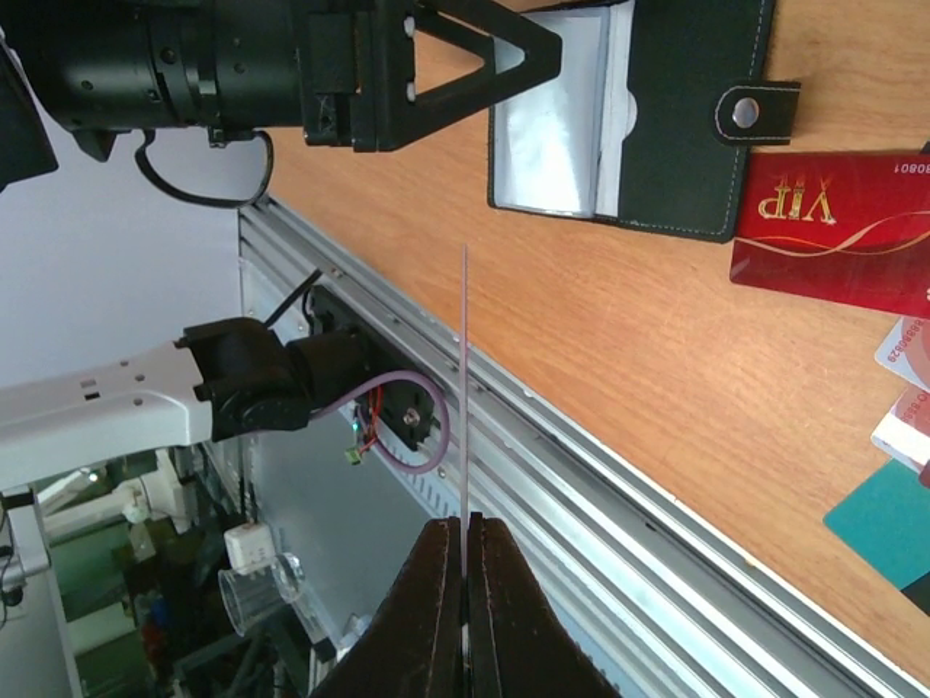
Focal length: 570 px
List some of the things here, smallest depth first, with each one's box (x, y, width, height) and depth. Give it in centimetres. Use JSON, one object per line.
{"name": "red and white card", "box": [875, 317, 55, 74], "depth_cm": 20.1}
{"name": "red and white card", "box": [872, 385, 58, 101], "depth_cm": 20.7}
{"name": "red VIP card", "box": [731, 154, 199, 164], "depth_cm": 20.8}
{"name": "teal card", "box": [824, 461, 106, 154], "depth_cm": 21.9}
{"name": "black leather card holder", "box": [593, 0, 208, 243], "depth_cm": 23.4}
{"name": "clear plastic cup", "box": [218, 554, 86, 83], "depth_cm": 76.7}

